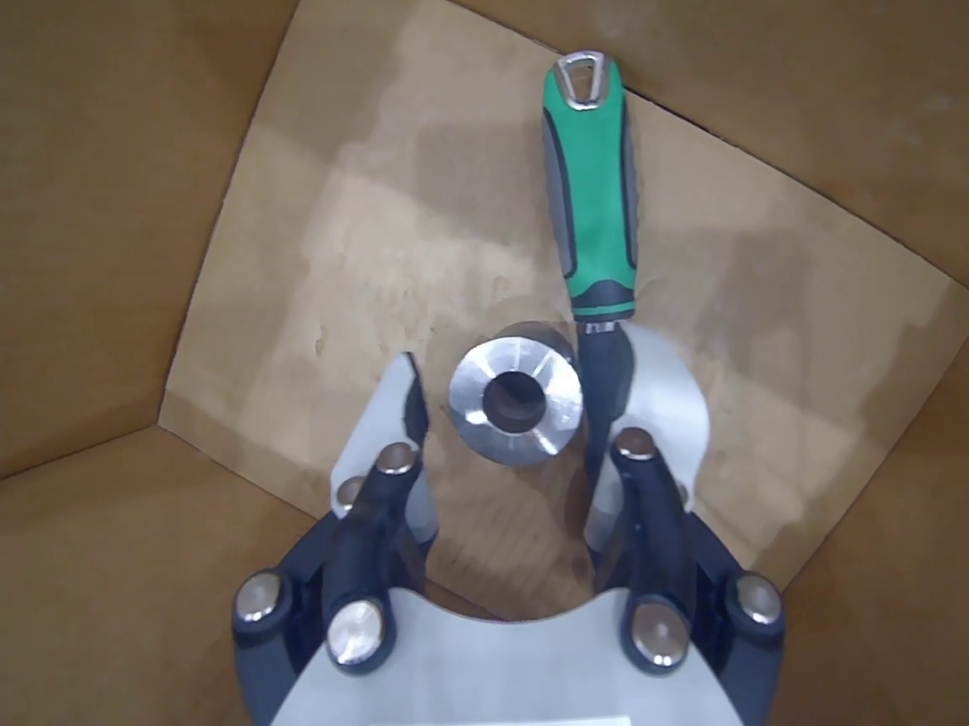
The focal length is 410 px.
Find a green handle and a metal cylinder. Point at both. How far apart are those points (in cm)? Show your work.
Green handle: pixel (586, 122), depth: about 12.6 cm
Metal cylinder: pixel (515, 387), depth: about 12.9 cm
Gap in the image plane: about 8.8 cm
Depth gap = 12.9 - 12.6 = 0.3 cm
Distance = sqrt(gap in the image plane^2 + depth gap^2) = sqrt(8.8^2 + 0.3^2) = 8.8 cm
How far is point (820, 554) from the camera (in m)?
0.160
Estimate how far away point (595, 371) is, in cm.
13.5
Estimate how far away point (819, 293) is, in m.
0.149
